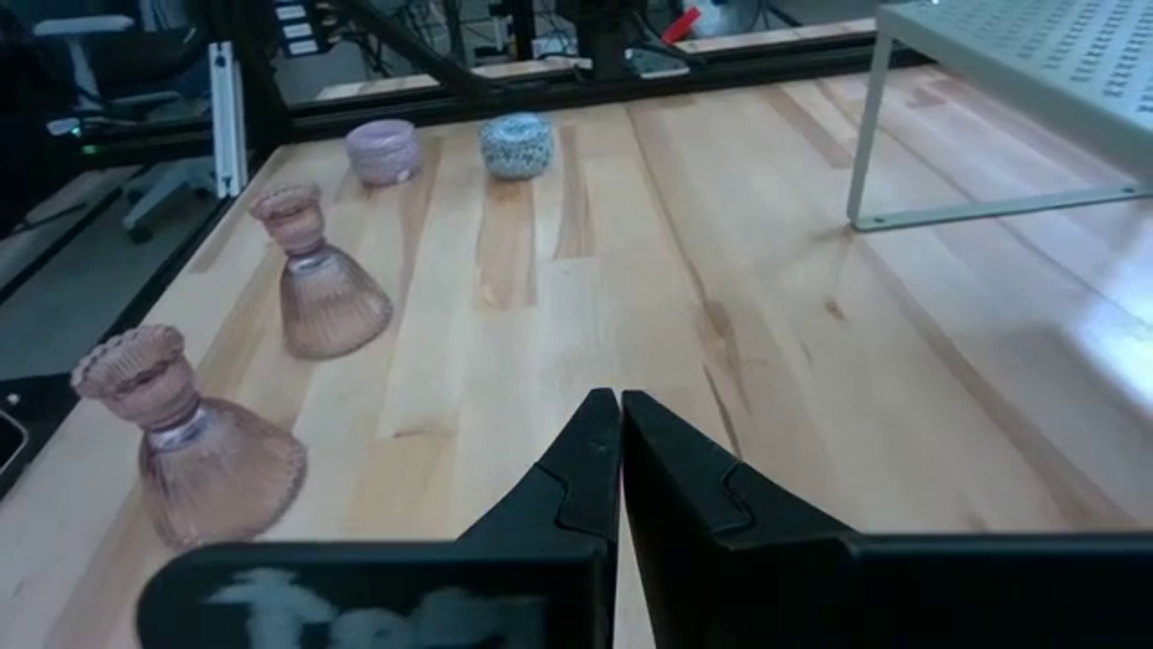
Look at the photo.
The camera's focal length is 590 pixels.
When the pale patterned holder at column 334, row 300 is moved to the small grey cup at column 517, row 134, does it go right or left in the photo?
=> right
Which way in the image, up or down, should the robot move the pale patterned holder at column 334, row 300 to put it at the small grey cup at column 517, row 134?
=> up
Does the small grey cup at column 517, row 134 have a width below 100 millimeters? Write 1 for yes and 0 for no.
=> 1
